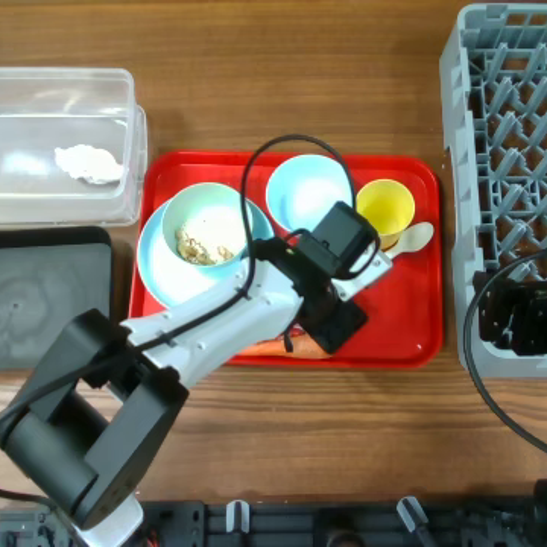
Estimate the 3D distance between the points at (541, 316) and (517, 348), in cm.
3.7
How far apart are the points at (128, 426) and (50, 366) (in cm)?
6.7
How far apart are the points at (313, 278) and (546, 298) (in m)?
0.21
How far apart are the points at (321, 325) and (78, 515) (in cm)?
39.5
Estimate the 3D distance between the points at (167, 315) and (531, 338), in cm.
34.1
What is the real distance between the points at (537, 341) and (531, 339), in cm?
0.7
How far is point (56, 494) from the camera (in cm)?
45.3
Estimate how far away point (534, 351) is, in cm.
65.4
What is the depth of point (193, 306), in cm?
52.5
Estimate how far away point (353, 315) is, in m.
0.79
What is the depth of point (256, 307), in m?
0.56
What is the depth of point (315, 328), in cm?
79.4
